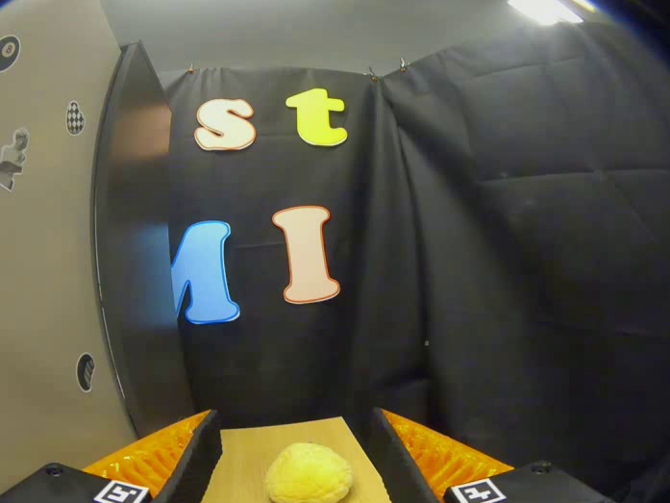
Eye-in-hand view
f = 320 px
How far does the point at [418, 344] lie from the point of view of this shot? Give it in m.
0.831 metres
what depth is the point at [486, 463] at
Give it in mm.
78 millimetres
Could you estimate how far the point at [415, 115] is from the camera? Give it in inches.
35.1 inches
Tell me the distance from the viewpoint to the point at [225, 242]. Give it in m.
0.758 metres
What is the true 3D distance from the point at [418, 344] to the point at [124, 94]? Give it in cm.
92.4 centimetres
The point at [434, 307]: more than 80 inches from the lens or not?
no
